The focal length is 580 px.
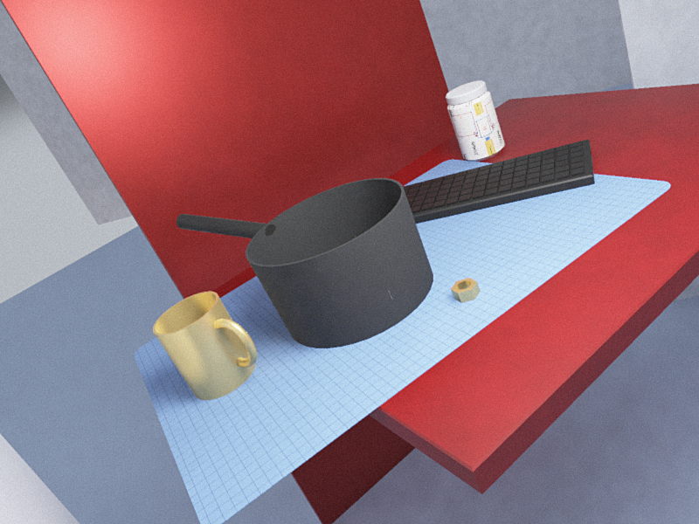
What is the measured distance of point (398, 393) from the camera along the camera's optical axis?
53.6cm

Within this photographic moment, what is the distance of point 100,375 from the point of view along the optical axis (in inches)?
103.37

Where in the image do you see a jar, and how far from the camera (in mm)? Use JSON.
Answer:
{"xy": [474, 121], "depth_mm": 928}

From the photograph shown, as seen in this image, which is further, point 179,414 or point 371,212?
point 371,212

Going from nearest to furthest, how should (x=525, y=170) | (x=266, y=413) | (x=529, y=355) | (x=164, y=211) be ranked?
(x=529, y=355), (x=266, y=413), (x=525, y=170), (x=164, y=211)

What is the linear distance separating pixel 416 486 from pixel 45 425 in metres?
1.766

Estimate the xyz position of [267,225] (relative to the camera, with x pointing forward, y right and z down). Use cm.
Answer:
(73.5, -10.4, -4.6)

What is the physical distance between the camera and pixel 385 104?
4.169 feet

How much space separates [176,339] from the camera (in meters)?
0.613

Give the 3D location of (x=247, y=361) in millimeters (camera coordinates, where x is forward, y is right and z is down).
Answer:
(635, -112, 109)

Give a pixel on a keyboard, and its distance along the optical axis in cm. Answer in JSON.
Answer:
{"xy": [502, 182], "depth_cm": 80.9}

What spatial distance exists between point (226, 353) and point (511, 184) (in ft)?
1.468

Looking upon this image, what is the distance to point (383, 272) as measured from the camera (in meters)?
0.611

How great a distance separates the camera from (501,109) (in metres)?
1.165

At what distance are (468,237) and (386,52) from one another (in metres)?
0.660

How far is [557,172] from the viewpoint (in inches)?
30.36

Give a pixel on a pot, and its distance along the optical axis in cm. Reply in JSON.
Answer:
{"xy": [343, 276], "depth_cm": 59.7}

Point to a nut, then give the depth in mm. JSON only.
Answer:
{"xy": [465, 290], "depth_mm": 616}

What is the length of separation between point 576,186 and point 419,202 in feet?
0.735

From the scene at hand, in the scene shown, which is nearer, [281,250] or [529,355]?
[529,355]

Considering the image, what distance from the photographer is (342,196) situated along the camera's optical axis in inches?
29.99
